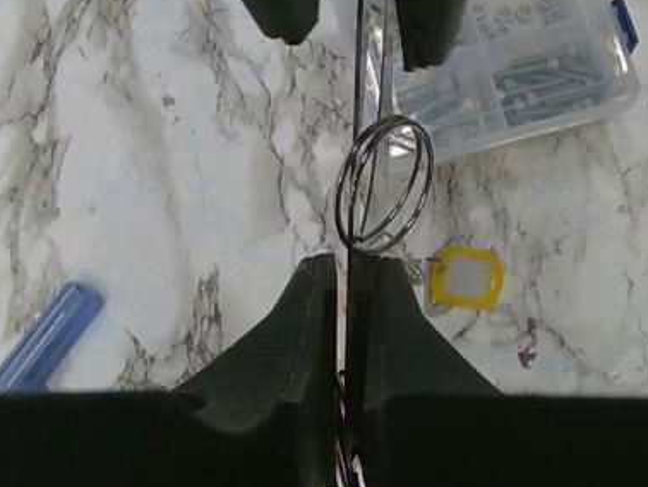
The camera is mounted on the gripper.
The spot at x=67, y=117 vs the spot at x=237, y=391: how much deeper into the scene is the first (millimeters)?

Approx. 326 mm

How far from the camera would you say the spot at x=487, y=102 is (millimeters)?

Approx. 342 mm

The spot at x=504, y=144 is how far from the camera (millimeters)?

Approx. 355 mm

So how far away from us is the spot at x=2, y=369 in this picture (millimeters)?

Approx. 368 mm

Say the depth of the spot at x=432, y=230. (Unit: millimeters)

Approx. 355 mm

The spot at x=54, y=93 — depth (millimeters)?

Approx. 408 mm

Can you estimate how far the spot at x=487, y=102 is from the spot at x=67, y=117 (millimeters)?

Approx. 244 mm

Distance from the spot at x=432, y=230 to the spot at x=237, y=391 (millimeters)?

Approx. 286 mm

